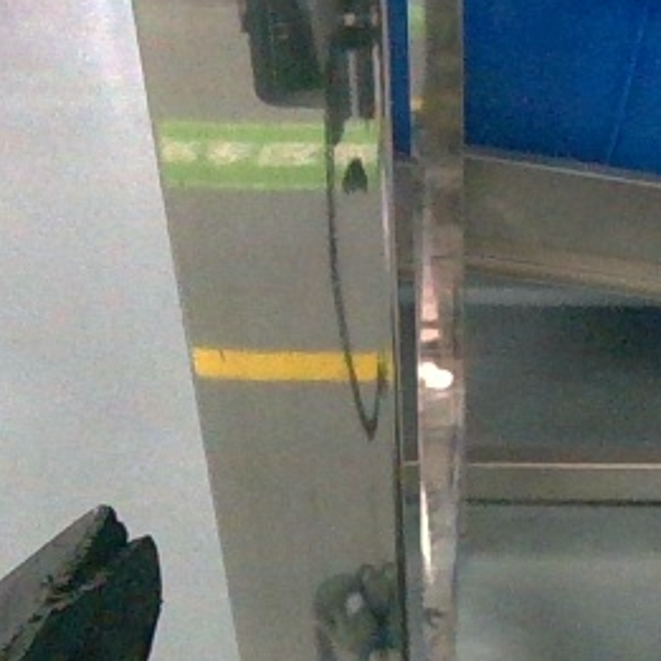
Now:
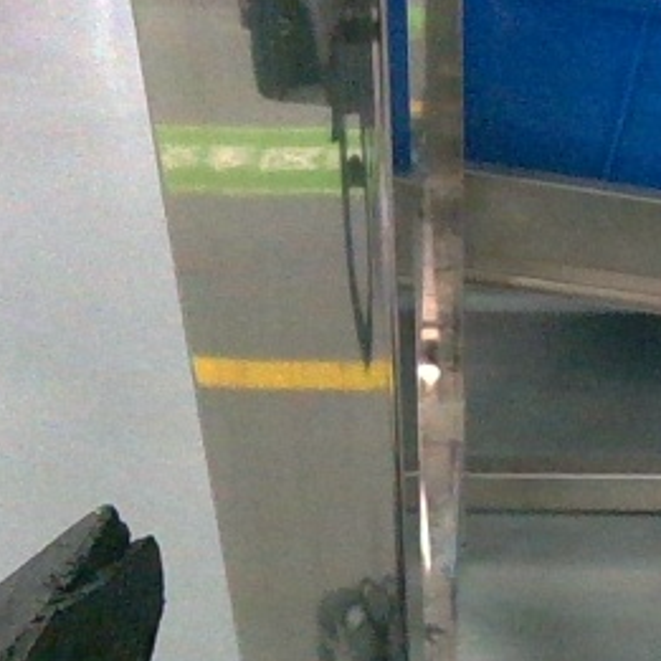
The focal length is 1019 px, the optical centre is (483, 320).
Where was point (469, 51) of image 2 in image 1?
[470, 35]
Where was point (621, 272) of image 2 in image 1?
[623, 258]
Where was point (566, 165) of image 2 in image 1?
[567, 151]
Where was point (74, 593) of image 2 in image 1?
on the gripper
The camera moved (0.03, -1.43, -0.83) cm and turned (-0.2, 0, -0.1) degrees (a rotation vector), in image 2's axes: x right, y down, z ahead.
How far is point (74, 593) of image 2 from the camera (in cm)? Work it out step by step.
Match in image 1: it moves with the camera, so can't triangulate
Depth ≈ 8.3 cm
